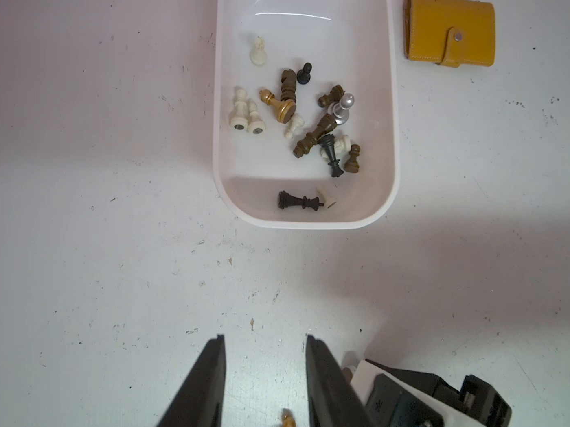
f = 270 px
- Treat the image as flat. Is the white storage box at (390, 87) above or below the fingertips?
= above
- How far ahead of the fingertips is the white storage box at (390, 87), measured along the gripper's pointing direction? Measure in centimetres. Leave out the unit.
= 21.2
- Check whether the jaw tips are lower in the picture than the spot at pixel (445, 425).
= no
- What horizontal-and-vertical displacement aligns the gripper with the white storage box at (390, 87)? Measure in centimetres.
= 12.0 right / 6.1 up
